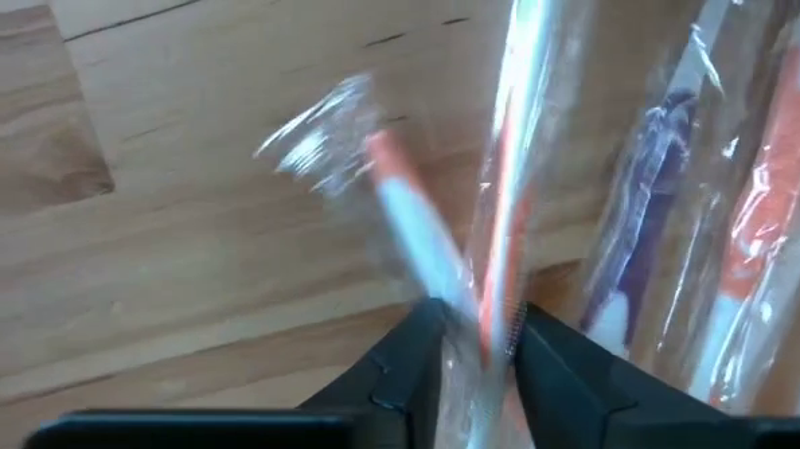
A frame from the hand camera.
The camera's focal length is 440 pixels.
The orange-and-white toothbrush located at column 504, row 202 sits three centimetres from the gripper's fingertips.
